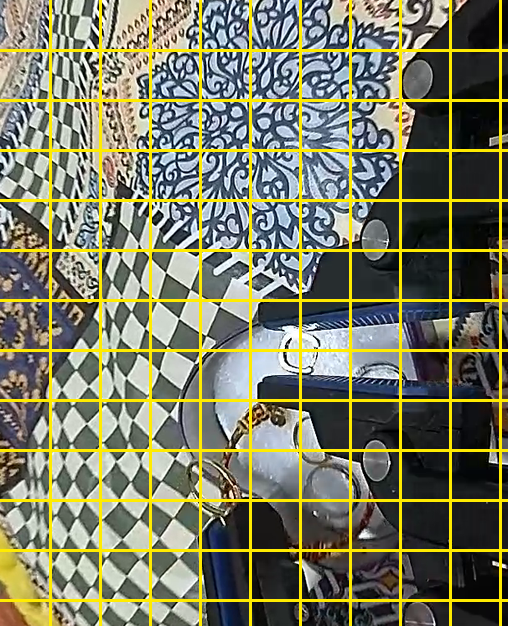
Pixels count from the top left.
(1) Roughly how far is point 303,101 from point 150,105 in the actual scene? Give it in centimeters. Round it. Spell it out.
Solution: eight centimetres
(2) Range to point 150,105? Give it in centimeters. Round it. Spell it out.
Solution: twenty-three centimetres
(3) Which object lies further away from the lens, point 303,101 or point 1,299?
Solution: point 1,299
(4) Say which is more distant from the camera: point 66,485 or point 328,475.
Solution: point 66,485
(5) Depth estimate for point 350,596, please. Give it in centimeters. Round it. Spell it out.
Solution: twenty centimetres
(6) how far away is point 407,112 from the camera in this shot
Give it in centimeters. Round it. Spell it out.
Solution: seventeen centimetres
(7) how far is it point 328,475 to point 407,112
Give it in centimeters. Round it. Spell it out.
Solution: thirteen centimetres
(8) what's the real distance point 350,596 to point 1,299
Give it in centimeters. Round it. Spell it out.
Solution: thirty centimetres
